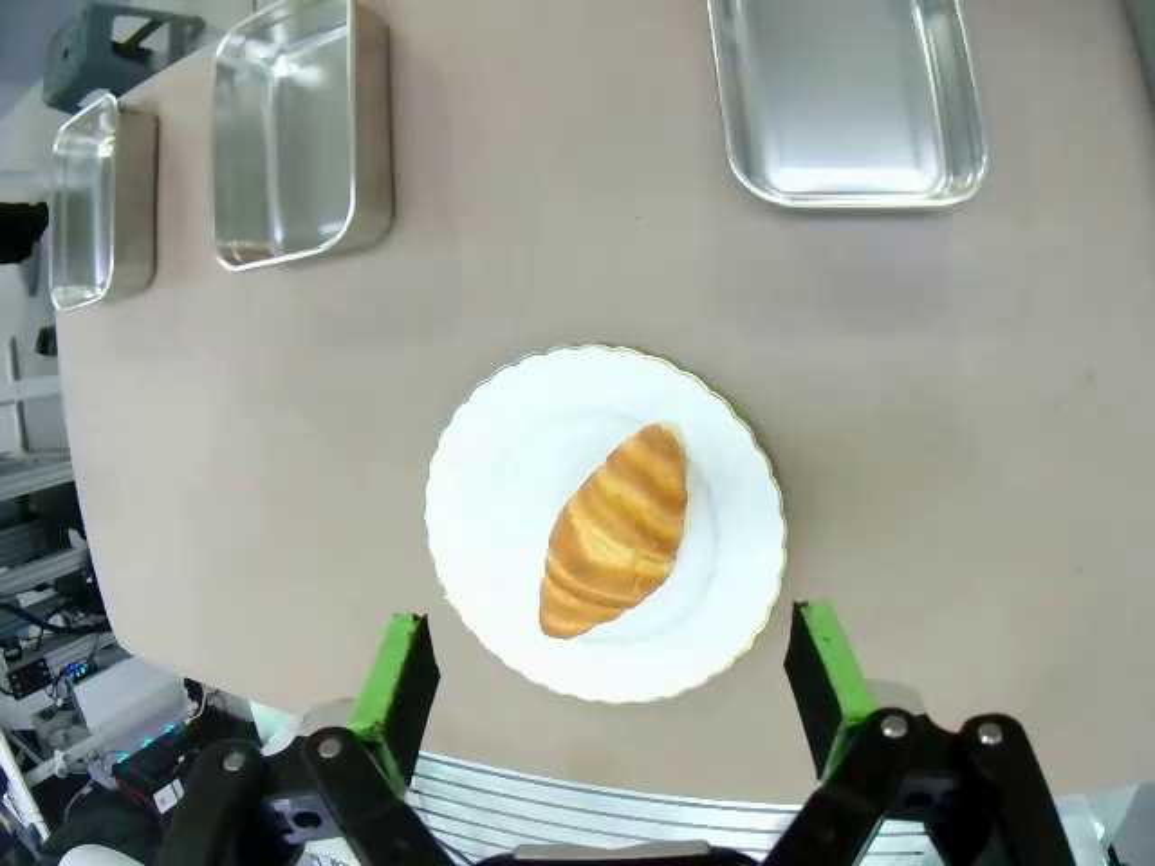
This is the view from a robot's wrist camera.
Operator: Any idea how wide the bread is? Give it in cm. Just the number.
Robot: 6.9
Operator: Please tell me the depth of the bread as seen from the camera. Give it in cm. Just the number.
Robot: 33.7
